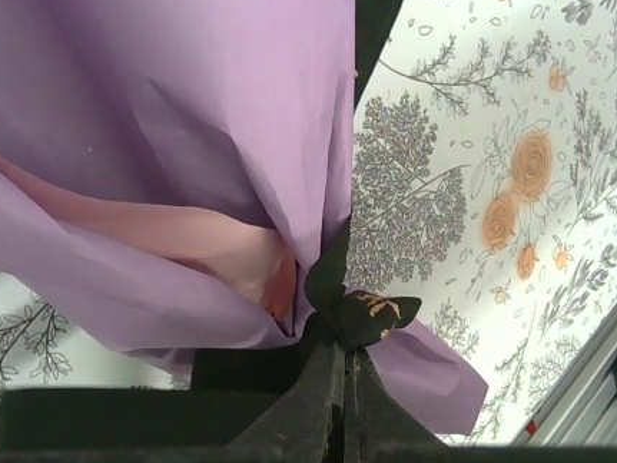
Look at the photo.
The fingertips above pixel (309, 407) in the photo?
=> Yes.
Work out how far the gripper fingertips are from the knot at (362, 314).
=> roughly 0.5 inches
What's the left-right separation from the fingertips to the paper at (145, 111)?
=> Close to 1.9 inches left.
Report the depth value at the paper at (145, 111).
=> It's about 5.2 inches away.
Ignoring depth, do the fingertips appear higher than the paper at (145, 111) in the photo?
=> No.
